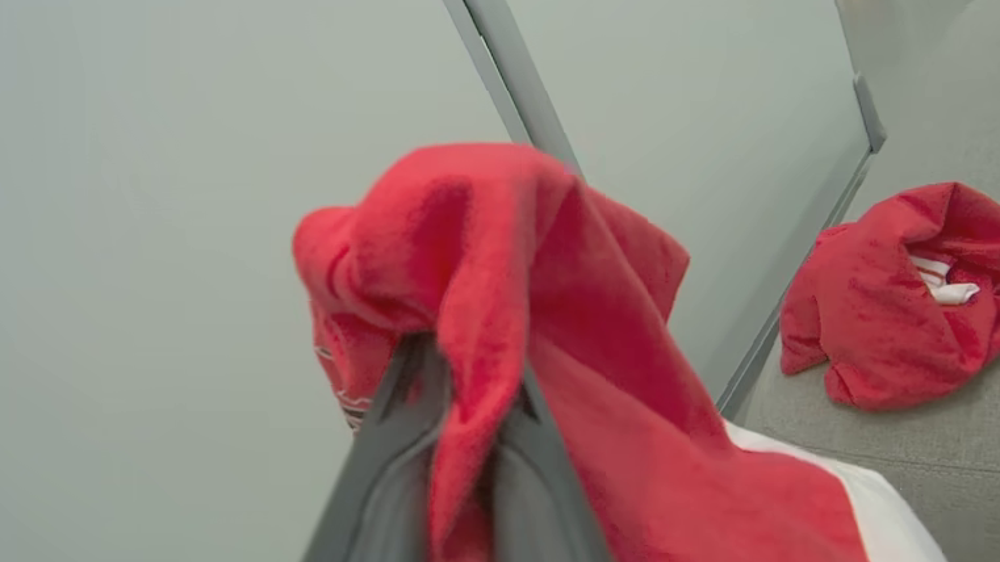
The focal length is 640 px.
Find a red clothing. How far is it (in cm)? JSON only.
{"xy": [902, 342], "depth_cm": 43.3}
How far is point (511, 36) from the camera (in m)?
0.70
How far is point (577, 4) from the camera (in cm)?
77.5
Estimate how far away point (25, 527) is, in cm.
39.7
